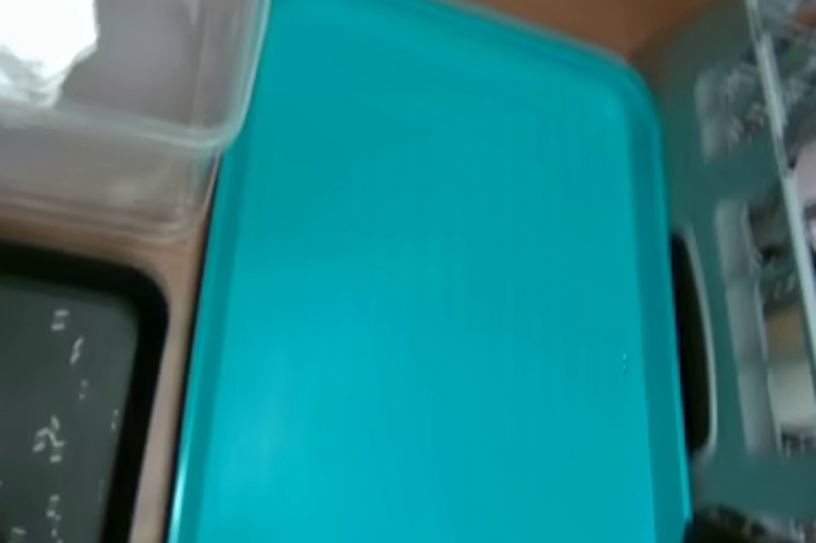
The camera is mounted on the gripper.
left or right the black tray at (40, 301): left
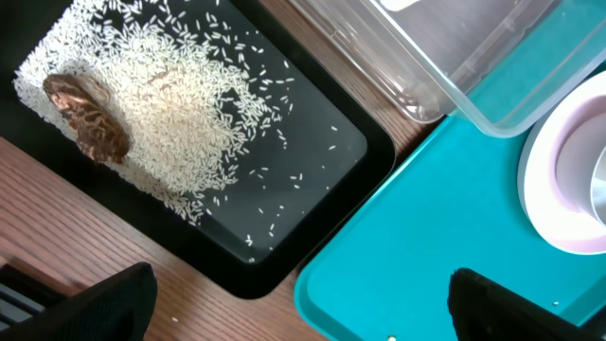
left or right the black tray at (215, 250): left
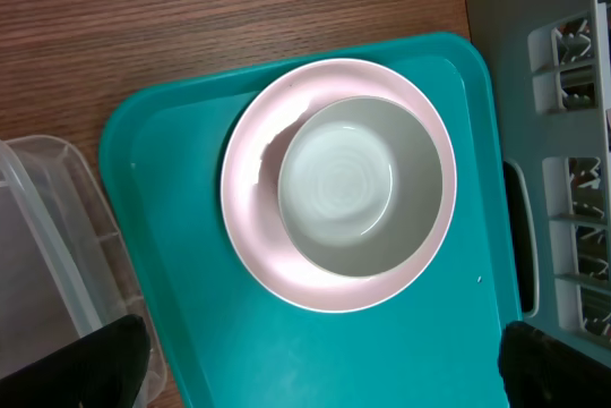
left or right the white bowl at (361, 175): right
